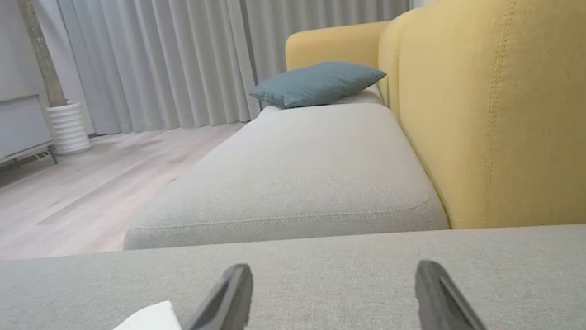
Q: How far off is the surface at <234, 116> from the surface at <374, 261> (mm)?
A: 3717
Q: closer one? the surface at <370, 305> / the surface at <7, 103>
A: surface at <370, 305>
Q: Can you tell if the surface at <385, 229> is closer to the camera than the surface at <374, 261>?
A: No.
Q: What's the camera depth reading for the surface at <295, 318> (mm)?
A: 303
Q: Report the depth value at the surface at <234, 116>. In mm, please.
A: 4012
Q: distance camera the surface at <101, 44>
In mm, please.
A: 4044
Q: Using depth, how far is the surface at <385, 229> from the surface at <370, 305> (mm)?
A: 329
